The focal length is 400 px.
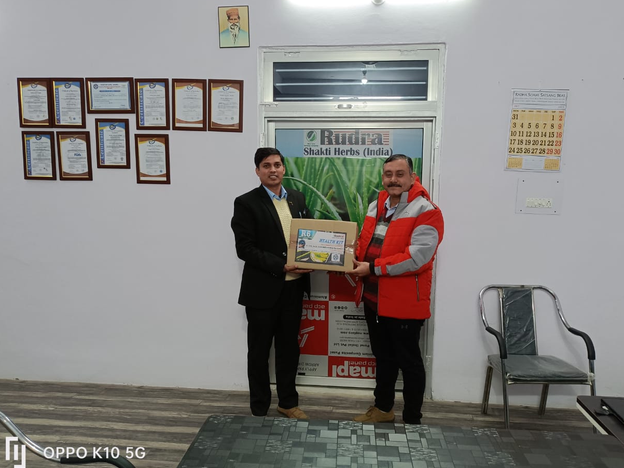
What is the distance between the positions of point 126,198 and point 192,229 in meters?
0.53

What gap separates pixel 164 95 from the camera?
9.03 ft

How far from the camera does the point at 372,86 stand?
268 cm

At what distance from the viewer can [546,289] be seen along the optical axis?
263cm

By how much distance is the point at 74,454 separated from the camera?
2146mm

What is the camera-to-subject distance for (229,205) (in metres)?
2.80

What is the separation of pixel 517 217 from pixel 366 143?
110 centimetres

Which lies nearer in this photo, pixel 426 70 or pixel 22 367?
pixel 426 70

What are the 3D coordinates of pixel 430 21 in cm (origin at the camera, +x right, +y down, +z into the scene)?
(75, -134, 253)

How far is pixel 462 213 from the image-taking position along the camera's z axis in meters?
2.64

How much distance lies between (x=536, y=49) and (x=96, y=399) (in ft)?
12.1

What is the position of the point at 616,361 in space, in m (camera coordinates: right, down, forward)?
(2.02, 0.85, 2.66)

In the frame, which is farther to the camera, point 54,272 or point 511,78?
point 54,272

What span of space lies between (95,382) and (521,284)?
3.15 metres

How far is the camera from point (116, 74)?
109 inches

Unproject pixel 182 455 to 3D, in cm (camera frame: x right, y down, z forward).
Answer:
(-71, 121, 220)

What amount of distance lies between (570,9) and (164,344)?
11.5ft

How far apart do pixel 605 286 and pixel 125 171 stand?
11.0 feet

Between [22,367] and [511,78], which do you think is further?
[22,367]

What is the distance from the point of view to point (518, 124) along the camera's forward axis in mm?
2543

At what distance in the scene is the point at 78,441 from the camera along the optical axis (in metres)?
2.31
